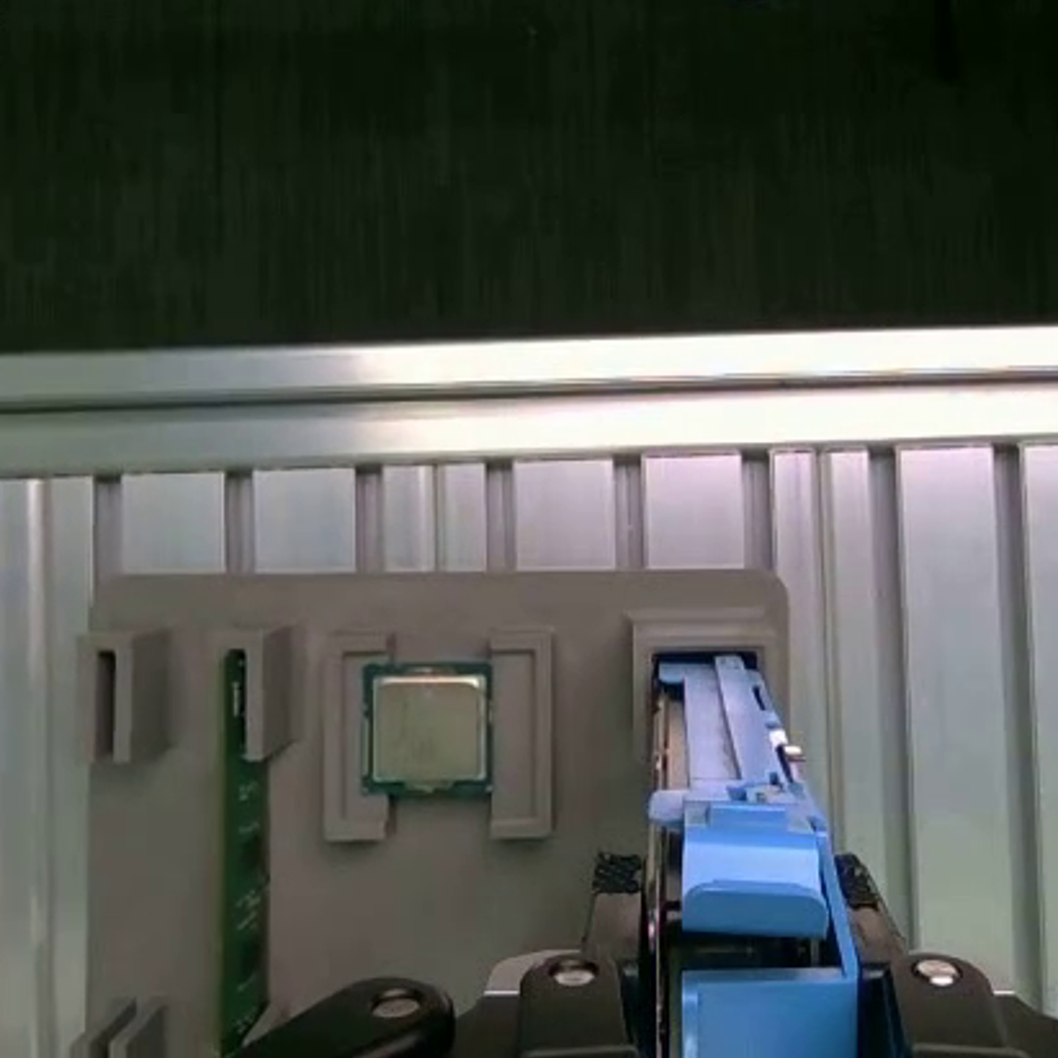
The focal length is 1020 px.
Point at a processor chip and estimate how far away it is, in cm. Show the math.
Pixel: (428, 737)
Edges: (427, 665), (427, 794)
Size in the image = 794 - 665 = 129 px
Real size ≈ 3.7 cm
Distance from the camera = focal length × real size / size in the image = 1020 × 3.7 / 129 = 29.3 cm
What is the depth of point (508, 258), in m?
1.13
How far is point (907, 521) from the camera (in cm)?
31.8
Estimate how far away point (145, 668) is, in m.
0.28
